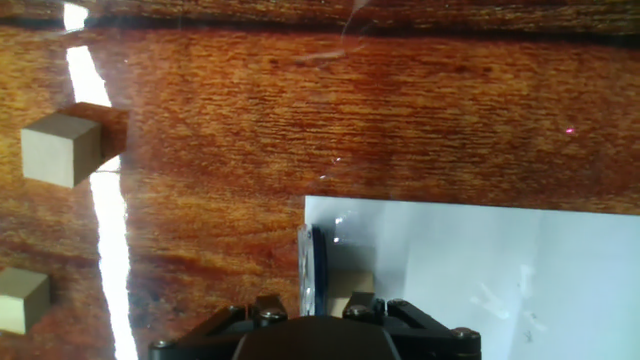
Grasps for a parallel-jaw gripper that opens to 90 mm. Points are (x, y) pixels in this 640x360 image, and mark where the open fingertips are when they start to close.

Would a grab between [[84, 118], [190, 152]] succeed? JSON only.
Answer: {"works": false, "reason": "finger_hits_object"}

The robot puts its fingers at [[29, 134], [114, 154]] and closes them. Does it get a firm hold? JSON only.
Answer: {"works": true}

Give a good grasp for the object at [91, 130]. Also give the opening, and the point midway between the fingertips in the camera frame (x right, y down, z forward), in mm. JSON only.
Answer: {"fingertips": [[12, 138], [133, 146]], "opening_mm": 76, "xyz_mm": [-153, -20, 277]}

